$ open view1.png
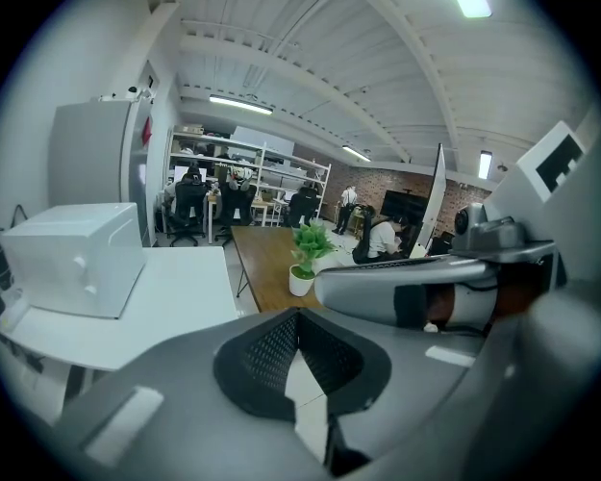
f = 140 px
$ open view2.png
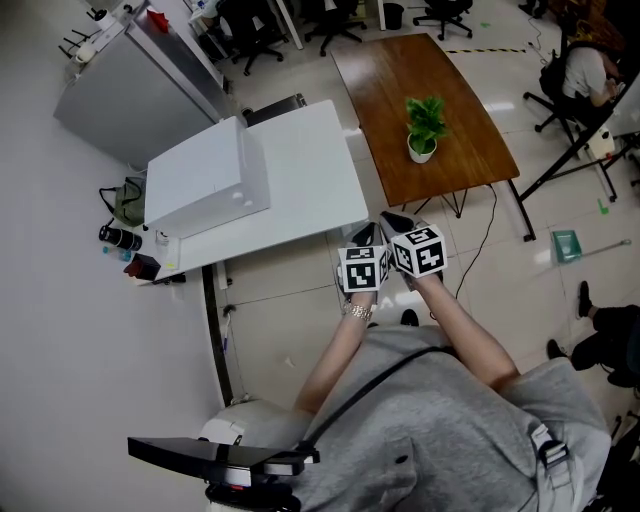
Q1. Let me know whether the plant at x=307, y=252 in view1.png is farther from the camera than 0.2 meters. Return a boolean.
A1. True

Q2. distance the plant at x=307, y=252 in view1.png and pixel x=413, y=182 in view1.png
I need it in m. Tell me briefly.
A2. Somewhere around 4.70 meters.

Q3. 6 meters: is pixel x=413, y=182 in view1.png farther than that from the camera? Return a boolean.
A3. False

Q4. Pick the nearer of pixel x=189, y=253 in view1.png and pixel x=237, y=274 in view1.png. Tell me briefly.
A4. It's pixel x=189, y=253 in view1.png.

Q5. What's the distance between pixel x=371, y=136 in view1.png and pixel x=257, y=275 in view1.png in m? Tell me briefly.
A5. Roughly 4.20 meters.

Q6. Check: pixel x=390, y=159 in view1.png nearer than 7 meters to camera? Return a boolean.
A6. True

